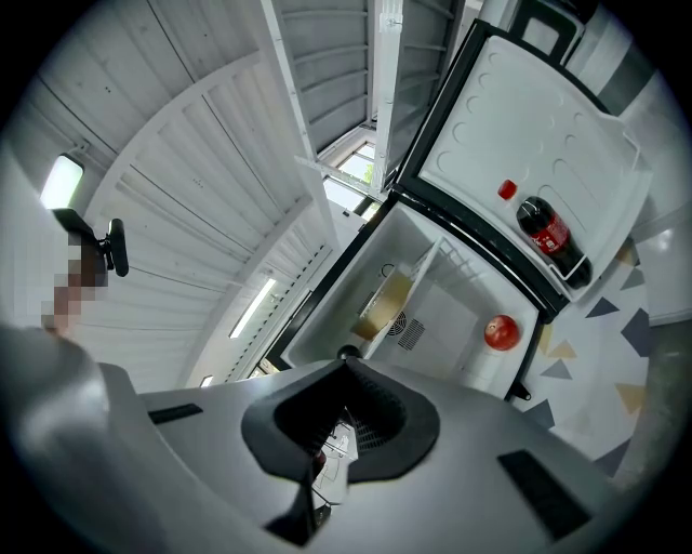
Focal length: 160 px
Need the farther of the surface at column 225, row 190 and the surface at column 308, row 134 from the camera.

The surface at column 225, row 190.

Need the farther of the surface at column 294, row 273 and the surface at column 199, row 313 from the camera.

The surface at column 294, row 273.

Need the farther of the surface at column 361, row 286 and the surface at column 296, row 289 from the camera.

The surface at column 296, row 289.

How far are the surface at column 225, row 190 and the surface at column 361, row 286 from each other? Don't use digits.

One hundred seventy-eight centimetres.

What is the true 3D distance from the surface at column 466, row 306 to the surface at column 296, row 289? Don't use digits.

Three hundred ninety-two centimetres.

